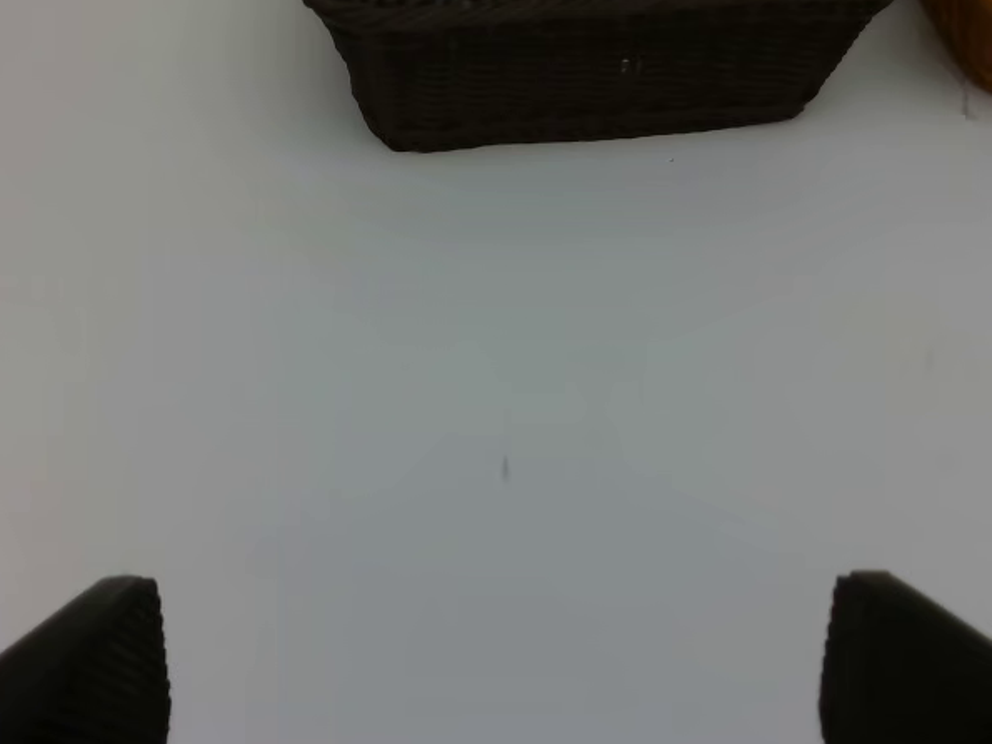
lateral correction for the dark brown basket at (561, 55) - right
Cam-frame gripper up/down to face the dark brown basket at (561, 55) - up
